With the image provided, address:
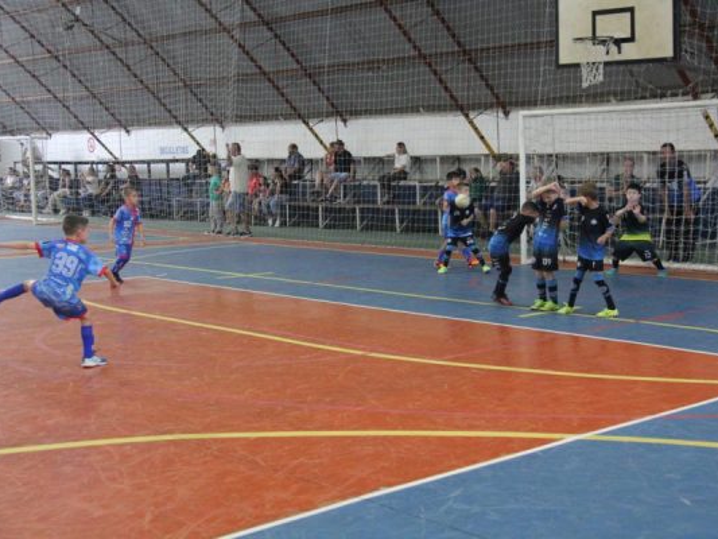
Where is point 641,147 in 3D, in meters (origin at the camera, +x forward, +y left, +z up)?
(21.65, -6.86, 2.96)

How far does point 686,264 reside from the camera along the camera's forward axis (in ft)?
54.5

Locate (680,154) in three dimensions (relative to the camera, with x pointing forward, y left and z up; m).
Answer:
(21.13, -7.63, 2.73)

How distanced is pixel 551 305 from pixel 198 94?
75.3 feet

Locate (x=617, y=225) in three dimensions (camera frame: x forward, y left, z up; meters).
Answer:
(17.74, -5.14, 0.87)

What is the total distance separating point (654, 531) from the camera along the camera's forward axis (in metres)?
4.92

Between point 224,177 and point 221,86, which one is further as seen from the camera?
point 221,86

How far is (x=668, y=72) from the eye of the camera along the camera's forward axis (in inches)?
807

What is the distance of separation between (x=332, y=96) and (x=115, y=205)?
10557mm

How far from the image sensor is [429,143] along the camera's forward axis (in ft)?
88.2

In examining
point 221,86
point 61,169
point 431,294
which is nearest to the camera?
point 431,294

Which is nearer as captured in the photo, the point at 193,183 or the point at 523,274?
the point at 523,274

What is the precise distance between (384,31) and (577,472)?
2071 cm

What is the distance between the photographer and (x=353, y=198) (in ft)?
89.4

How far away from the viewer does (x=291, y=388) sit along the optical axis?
8436 mm

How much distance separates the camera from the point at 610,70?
71.0ft

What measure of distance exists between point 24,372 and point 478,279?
8.54m

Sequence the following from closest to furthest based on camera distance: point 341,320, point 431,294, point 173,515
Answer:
point 173,515
point 341,320
point 431,294

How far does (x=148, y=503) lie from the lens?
18.3 feet

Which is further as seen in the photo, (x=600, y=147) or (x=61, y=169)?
(x=61, y=169)

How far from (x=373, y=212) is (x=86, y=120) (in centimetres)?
1892

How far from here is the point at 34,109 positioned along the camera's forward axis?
41.9m

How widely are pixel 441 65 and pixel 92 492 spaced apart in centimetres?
2048
